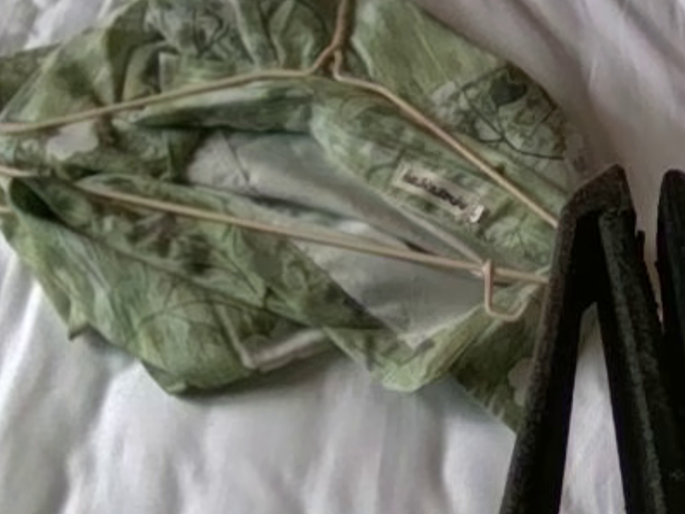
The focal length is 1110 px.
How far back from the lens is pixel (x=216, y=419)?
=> About 609 millimetres
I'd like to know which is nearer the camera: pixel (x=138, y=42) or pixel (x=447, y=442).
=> Pixel (x=447, y=442)
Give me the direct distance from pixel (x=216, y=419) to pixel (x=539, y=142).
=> About 229 millimetres
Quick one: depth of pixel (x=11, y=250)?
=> About 705 millimetres
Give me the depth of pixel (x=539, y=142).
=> About 621 millimetres
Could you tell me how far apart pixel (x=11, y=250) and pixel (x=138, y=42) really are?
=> About 145 millimetres
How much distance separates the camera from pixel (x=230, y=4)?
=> About 692 millimetres
